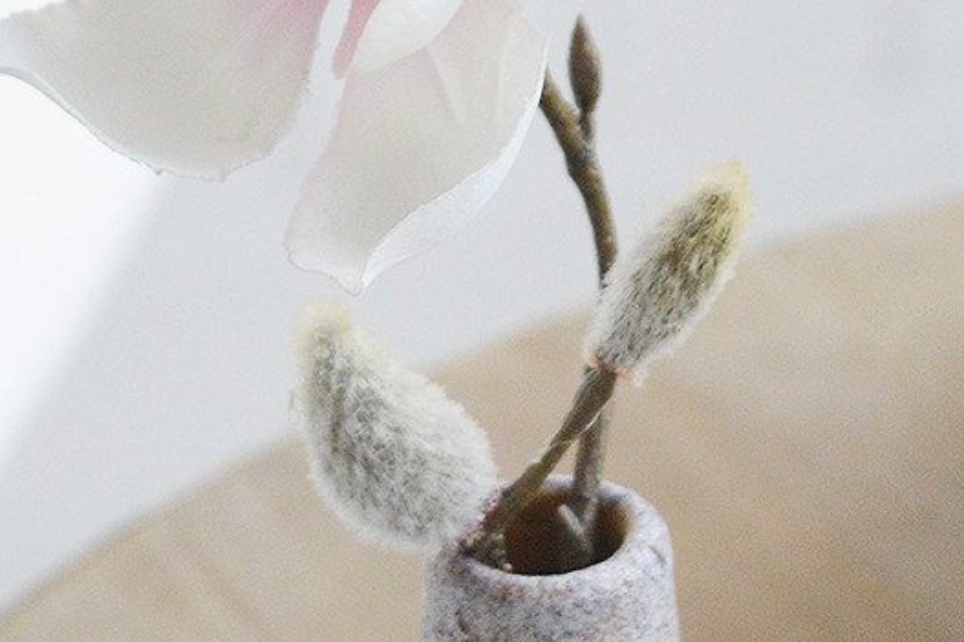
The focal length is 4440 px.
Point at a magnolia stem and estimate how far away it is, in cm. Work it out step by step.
Pixel: (589, 379)
Endpoints: (507, 562), (584, 24)
Size in pixels = sqrt((584 - 507)**2 + (562 - 24)**2) = 543 px
True size ~ 7.5 cm
Depth = focal length * true size / size in pixels = 4440 * 7.5 / 543 = 61.3 cm
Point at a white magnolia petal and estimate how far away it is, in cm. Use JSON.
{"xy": [174, 59], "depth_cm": 60.1}
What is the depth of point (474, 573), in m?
0.631
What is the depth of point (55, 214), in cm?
125.7
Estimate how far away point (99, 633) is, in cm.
96.0
